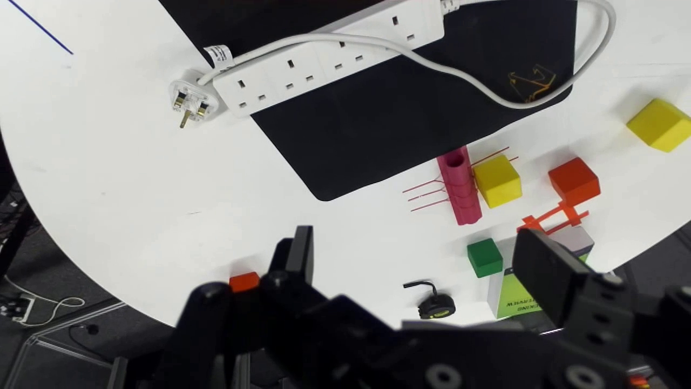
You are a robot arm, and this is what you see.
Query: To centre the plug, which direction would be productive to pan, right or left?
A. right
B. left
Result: B
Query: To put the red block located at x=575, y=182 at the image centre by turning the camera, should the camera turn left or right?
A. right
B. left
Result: A
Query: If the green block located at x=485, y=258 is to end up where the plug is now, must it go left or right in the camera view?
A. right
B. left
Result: B
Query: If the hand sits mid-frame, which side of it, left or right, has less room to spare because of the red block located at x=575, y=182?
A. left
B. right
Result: B
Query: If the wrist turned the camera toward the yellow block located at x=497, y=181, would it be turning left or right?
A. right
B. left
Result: A
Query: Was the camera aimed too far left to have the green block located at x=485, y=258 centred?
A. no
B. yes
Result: B
